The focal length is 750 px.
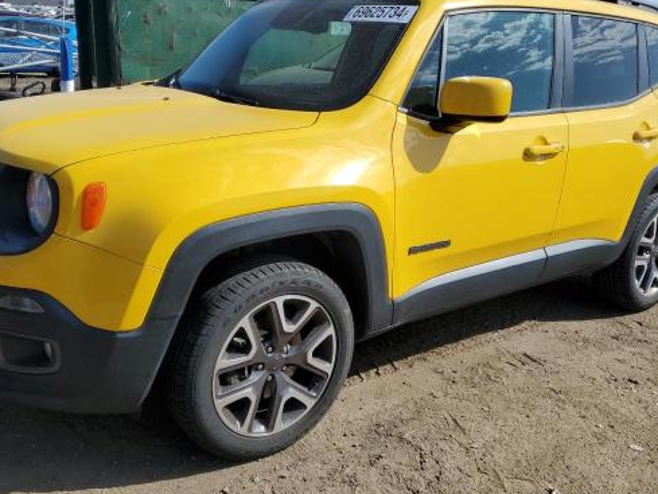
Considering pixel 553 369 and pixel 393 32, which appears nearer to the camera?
pixel 393 32

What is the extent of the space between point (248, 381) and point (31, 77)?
15675 mm

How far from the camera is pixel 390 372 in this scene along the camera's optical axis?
3724 mm

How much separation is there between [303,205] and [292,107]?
0.56 meters

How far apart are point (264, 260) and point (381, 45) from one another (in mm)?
1091

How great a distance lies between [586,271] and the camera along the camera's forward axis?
4.20 m

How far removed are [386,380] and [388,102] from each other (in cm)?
137

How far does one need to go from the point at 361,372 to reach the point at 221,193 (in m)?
1.50

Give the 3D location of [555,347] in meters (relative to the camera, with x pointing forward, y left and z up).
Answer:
(4.13, -1.23, -0.55)

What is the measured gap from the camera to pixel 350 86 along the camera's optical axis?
3.10m

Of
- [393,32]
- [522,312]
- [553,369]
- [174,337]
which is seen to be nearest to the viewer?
[174,337]

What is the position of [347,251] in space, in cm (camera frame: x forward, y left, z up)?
(298, -7, -2)

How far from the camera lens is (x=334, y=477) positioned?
2883 millimetres

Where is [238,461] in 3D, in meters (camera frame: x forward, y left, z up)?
(2.92, 0.35, -0.82)

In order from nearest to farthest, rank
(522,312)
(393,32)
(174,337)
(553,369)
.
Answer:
(174,337) < (393,32) < (553,369) < (522,312)

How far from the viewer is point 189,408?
8.83 feet

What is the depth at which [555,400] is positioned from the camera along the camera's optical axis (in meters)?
3.54

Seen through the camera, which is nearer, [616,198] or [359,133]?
[359,133]

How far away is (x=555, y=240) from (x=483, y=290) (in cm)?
57

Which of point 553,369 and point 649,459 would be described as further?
point 553,369

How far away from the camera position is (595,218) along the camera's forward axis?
13.2ft

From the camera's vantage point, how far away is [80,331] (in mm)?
2425

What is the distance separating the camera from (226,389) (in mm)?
2783
